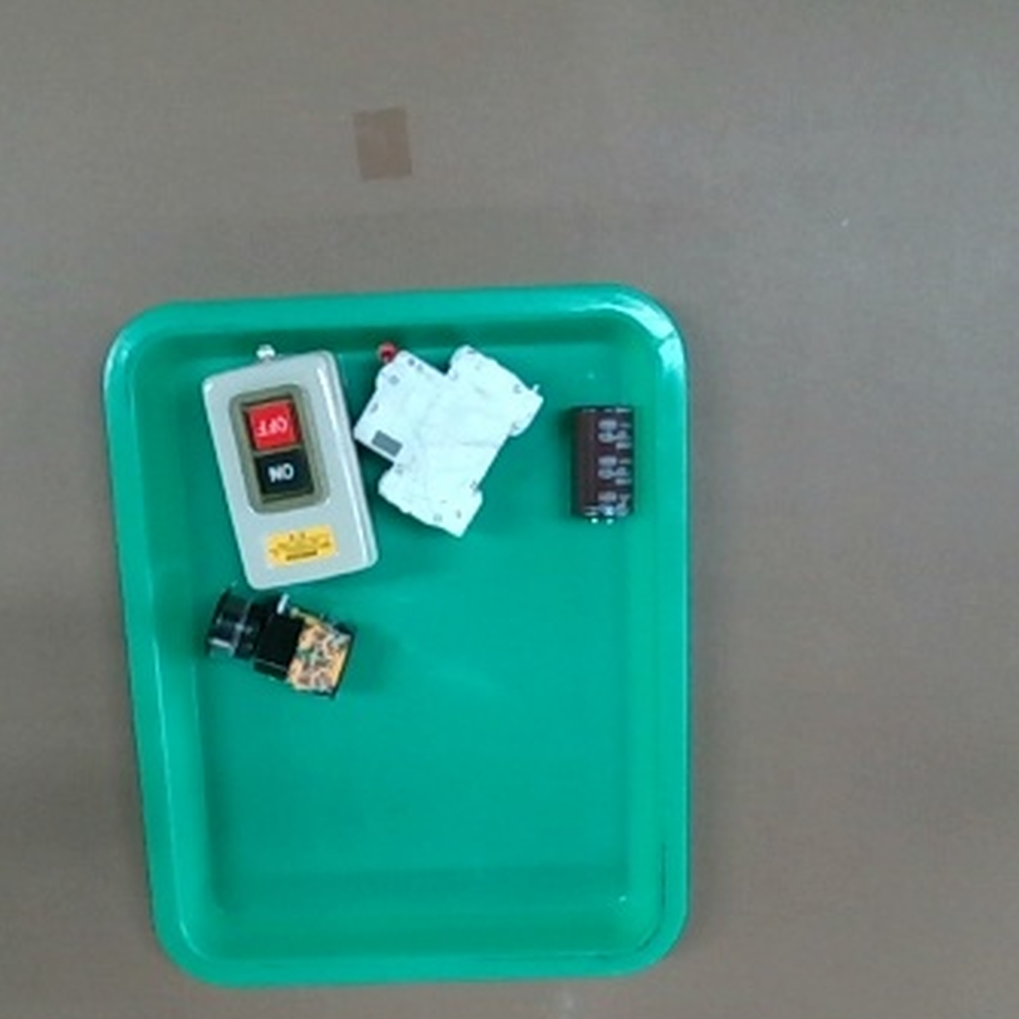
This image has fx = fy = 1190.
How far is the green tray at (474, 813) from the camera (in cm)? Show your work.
Real size ≈ 33.0 cm
Edges: (392, 293), (416, 976)
Size in pixels = √((416 − 392)² + (976 − 293)²) = 683 px
Distance = focal length × real size / size in pixels = 1190 × 33.0 / 683 = 57.5 cm
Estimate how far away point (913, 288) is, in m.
0.55
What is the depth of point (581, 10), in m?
0.53
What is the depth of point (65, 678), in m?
0.59
